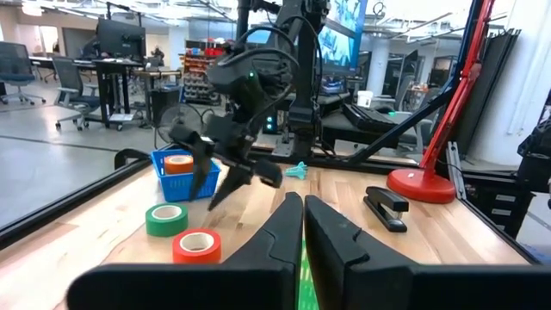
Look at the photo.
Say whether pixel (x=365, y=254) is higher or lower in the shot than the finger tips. Lower.
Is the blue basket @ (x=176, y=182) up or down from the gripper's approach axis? Down.
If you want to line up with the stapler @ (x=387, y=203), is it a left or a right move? Right.
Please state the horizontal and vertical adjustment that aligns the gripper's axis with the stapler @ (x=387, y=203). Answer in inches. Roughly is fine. 7 in to the right, 7 in down.
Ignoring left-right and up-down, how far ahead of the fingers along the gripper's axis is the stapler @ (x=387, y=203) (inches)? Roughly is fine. 12 in.
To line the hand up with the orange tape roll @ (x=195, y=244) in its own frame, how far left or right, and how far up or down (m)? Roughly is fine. 0.12 m to the left, 0.18 m down.
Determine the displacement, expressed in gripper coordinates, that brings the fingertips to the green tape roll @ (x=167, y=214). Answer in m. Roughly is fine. 0.18 m to the left, 0.17 m down, 0.27 m forward.
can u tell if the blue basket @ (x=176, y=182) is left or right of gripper Left.
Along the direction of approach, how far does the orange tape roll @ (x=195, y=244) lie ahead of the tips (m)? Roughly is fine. 0.21 m.
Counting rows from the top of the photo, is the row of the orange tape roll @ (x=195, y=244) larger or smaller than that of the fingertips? Larger.
